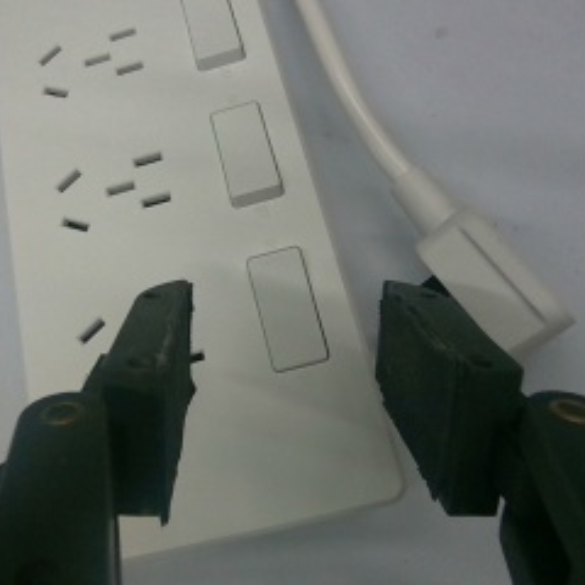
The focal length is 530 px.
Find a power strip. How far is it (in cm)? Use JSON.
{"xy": [162, 193], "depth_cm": 14.4}
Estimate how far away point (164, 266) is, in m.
0.14
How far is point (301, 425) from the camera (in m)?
0.12
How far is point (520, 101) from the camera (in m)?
0.16
